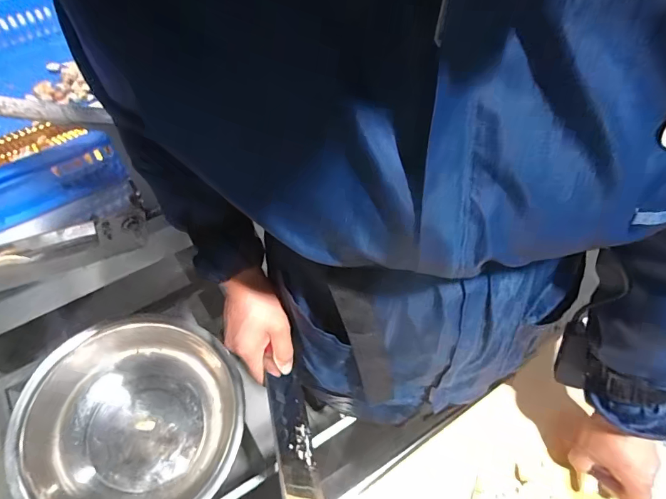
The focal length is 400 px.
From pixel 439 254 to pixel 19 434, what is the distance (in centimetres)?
67.9

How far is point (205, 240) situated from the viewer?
1.413 ft

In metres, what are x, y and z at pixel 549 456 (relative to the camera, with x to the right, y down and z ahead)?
(0.280, 0.272, 0.531)

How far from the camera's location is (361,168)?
0.693 feet

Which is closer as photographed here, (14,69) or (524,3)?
(524,3)

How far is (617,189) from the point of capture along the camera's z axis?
21.3 cm

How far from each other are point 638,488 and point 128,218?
734 millimetres

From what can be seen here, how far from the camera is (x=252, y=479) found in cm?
66.2

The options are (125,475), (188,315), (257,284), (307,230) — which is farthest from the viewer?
(188,315)

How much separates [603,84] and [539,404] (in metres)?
0.511

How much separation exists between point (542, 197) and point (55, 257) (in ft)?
2.064

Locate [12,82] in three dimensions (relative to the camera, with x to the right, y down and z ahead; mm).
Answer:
(-558, -289, 677)

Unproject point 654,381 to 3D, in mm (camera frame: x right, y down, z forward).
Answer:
(303, 126, 396)

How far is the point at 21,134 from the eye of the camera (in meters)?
0.613

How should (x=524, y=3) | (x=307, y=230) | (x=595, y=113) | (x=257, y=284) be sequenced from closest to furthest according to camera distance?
1. (x=524, y=3)
2. (x=595, y=113)
3. (x=307, y=230)
4. (x=257, y=284)

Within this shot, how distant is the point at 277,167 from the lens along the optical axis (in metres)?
0.226

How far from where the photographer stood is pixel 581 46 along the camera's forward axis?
0.549ft

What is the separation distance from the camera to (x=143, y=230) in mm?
615

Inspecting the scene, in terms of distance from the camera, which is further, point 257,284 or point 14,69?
point 14,69

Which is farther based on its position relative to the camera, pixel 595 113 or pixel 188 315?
pixel 188 315

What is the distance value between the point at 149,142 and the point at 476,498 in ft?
1.842

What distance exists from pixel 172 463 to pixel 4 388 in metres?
0.355

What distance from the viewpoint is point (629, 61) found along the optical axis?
0.556 feet
